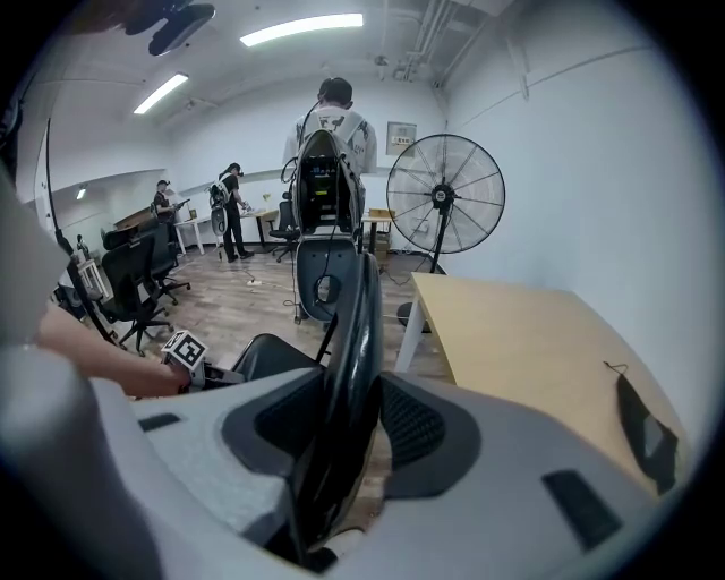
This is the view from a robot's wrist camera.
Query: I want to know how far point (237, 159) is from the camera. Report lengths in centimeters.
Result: Roughly 239.7 cm.
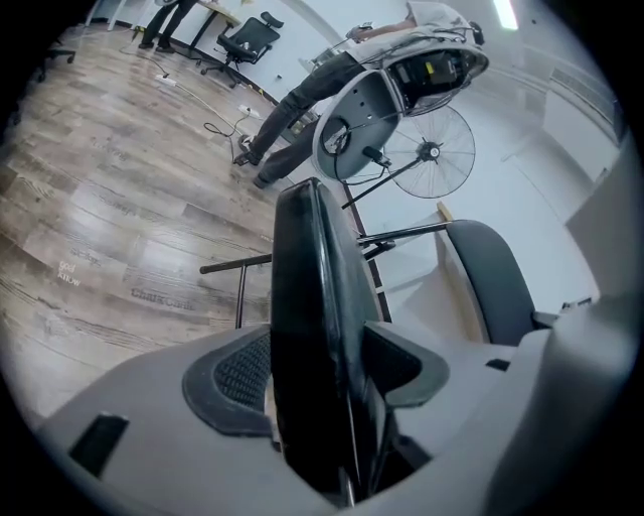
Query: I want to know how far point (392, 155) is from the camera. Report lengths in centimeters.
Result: Roughly 101.4 cm.
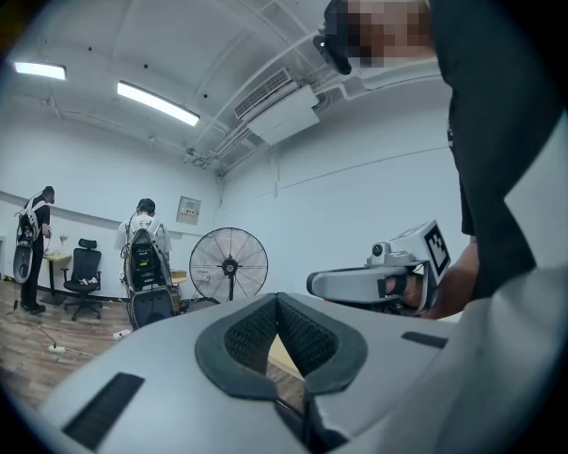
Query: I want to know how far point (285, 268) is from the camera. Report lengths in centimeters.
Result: Roughly 181.2 cm.
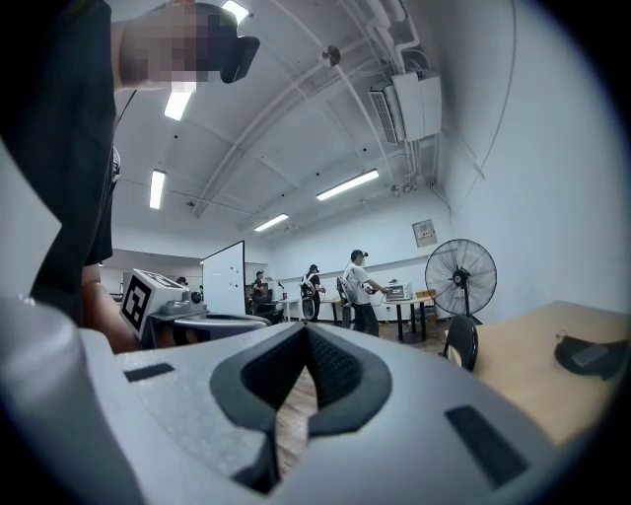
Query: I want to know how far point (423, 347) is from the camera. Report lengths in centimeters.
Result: Roughly 168.4 cm.
